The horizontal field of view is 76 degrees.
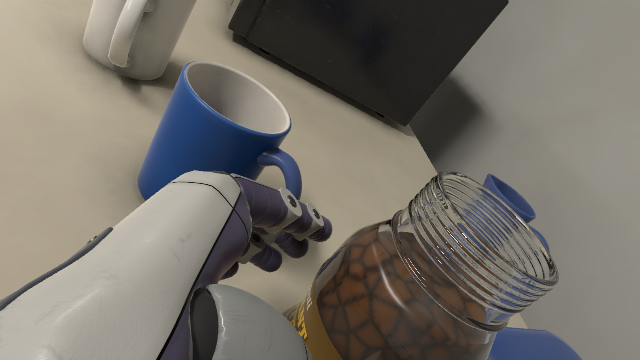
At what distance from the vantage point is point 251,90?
30.7 cm

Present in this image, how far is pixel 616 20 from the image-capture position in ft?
2.27

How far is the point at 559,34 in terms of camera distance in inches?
30.82

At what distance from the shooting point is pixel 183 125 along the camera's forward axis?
24.9cm

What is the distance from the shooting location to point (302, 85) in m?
0.65

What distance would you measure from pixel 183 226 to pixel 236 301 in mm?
24

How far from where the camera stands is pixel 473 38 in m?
0.66

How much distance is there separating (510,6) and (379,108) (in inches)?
18.85

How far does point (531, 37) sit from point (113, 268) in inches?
37.41

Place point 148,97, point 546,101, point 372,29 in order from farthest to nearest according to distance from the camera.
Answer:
point 546,101 → point 372,29 → point 148,97

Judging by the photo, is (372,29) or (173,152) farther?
(372,29)

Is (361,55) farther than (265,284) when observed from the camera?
Yes

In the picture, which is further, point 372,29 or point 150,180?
point 372,29

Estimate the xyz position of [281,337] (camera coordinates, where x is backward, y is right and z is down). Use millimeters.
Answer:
(-101, -10, 39)

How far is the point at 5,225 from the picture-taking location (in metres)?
0.22

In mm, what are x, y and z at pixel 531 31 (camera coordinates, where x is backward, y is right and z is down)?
(-848, 441, -310)

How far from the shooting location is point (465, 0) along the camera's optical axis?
62.0 centimetres

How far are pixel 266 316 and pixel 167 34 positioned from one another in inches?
13.64

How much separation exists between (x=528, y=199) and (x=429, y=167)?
0.18m

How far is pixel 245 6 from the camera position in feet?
1.92

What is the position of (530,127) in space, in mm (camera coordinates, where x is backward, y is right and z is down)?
(-762, 394, -98)

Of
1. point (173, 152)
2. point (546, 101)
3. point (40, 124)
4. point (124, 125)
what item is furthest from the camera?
point (546, 101)

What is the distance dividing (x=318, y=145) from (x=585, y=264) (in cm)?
42.8
